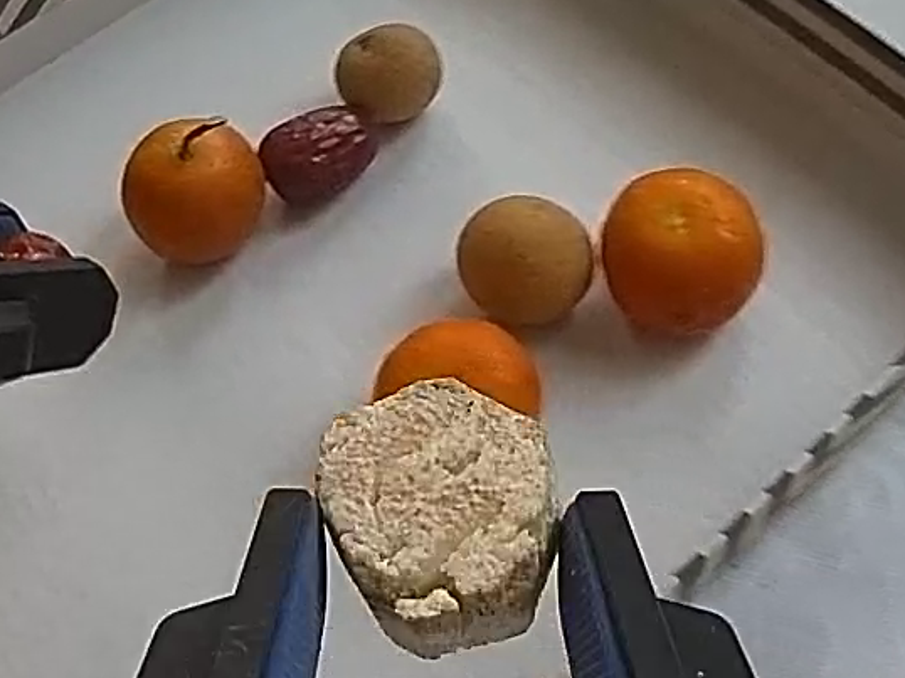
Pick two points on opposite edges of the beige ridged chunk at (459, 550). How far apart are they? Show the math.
True span ~ 3.2 cm
Opposite edges: (406, 390), (490, 642)
Apparent span = sqrt((490 - 406)**2 + (642 - 390)**2) = 266 px
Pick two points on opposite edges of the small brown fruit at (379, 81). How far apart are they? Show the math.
True span ~ 2.4 cm
Opposite edges: (354, 108), (426, 35)
Apparent span = sqrt((426 - 354)**2 + (108 - 35)**2) = 103 px
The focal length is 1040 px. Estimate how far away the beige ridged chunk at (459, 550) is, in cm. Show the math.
Distance from the camera = focal length * true span / apparent span = 1040 * 3.2 / 266 = 12.5 cm
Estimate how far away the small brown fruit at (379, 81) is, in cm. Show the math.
Distance from the camera = focal length * true span / apparent span = 1040 * 2.4 / 103 = 24.2 cm
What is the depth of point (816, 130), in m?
0.231
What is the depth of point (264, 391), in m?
0.217
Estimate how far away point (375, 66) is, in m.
0.237
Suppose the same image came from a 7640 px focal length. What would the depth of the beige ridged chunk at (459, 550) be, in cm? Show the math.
Distance from the camera = focal length * true span / apparent span = 7640 * 3.2 / 266 = 91.9 cm
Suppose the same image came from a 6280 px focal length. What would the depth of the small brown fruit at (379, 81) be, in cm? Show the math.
Distance from the camera = focal length * true span / apparent span = 6280 * 2.4 / 103 = 146.3 cm
